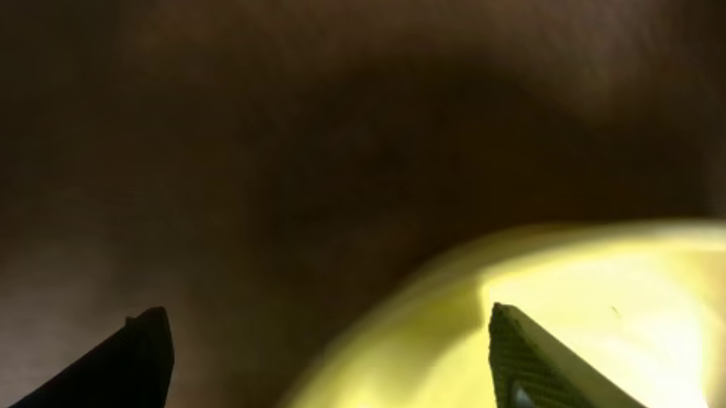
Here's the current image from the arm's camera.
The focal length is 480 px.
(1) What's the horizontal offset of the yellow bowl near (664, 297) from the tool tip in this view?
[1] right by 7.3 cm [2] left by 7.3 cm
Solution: 1
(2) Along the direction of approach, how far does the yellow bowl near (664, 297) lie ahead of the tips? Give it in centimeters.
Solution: 0.8 cm
